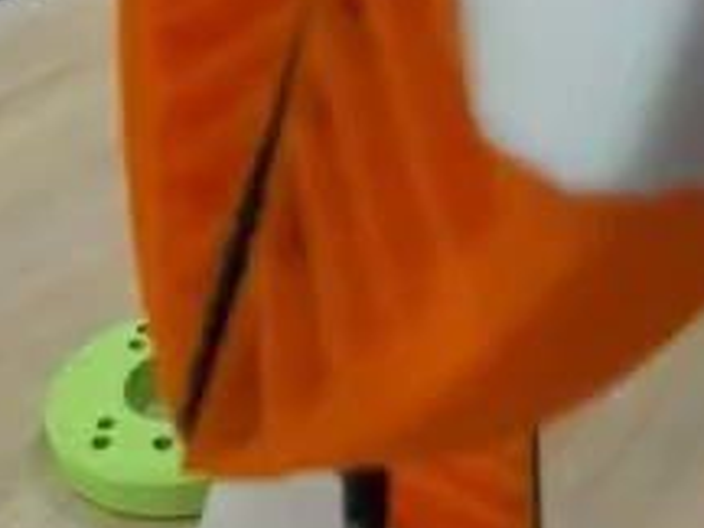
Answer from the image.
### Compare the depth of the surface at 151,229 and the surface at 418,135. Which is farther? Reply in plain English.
The surface at 151,229 is the farther one.

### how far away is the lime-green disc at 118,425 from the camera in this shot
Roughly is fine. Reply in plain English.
40 centimeters, roughly.

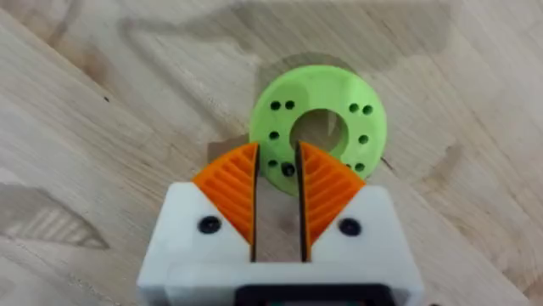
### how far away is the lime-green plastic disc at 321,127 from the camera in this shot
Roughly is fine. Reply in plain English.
22 centimeters, roughly.

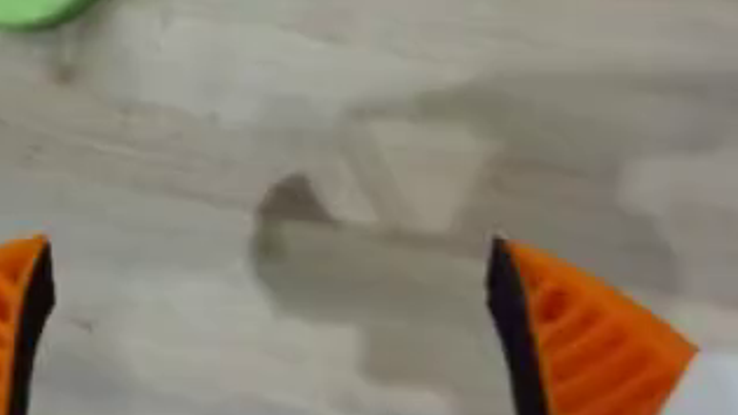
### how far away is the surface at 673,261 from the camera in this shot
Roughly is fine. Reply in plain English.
43 centimeters, roughly.

